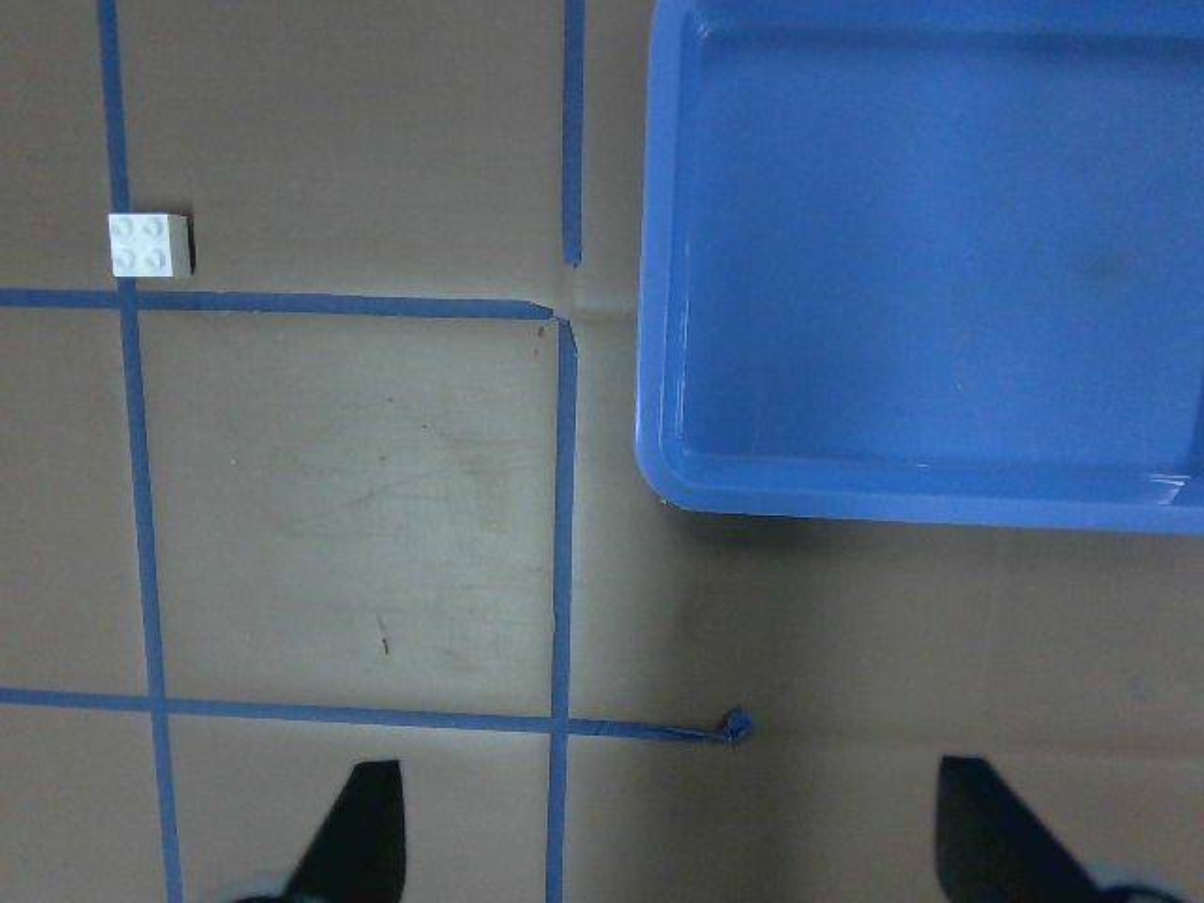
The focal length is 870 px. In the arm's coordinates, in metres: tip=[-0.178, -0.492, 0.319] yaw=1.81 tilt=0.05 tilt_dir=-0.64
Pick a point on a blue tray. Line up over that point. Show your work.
Blue tray: at (922, 292)
Going straight down, the gripper lands at: (657, 483)
Gap right in the image ≈ 0.140 m
Gap up in the image ≈ 0.094 m
Image right, in the arm's axes = (cos(yaw), sin(yaw)) = (cos(1.81), sin(1.81)) = (-0.237, 0.972)
Image up, in the arm's axes = (-sin(yaw), cos(yaw)) = (-0.972, -0.237)
Move = gap right × image right + gap up × image up = 0.140 × (-0.237, 0.972) + 0.094 × (-0.972, -0.237) = (-0.125, 0.114) m
Target = tip + move = (-0.178, -0.492) + (-0.125, 0.114) = (-0.303, -0.378) m
Length of the move = √((-0.125)² + 0.114²) = 0.169 m
Lined up to begin with (within 0.02 m)? 0.169 ≥ 0.02, so no
